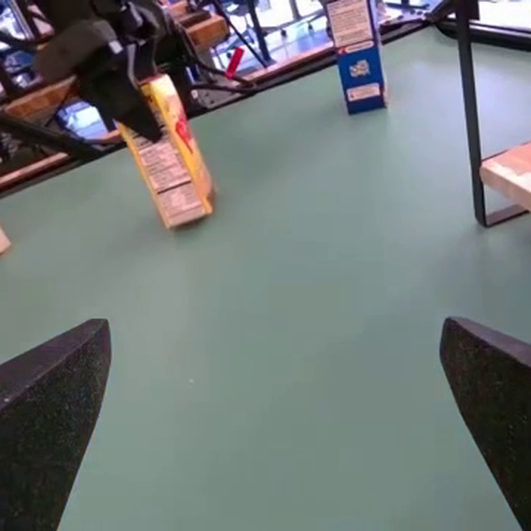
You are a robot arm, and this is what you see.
For the TCP to aim directly at the yellow box @ (174, 151), the required in-plane correction is 6.7 cm to the left and 0.3 cm up.
The approach depth from the fingertips to the yellow box @ (174, 151) is about 31.1 cm.
